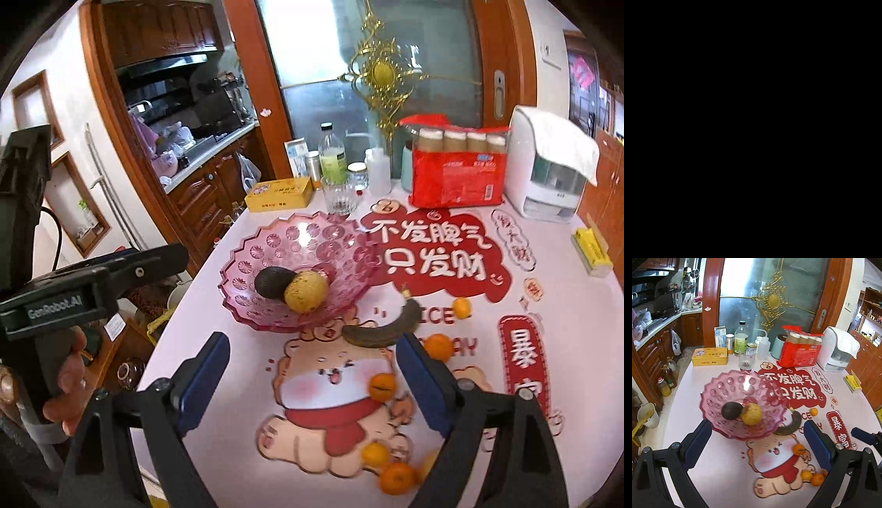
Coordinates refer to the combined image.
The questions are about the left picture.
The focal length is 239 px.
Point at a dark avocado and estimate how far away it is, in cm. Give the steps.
Position in the image: (270, 282)
Endpoints: (264, 298), (281, 267)
Size in pixels = sqrt((281 - 264)^2 + (298 - 267)^2) = 35 px
True size ≈ 6.0 cm
Distance = focal length * true size / size in pixels = 239 * 6.0 / 35 = 41.0 cm
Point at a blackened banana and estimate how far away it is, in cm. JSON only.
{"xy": [380, 336], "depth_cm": 31.8}
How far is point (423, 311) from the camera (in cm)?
35.8
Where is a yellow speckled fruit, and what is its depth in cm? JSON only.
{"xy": [306, 291], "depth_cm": 35.6}
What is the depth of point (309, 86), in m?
0.55
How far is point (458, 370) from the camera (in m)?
0.28
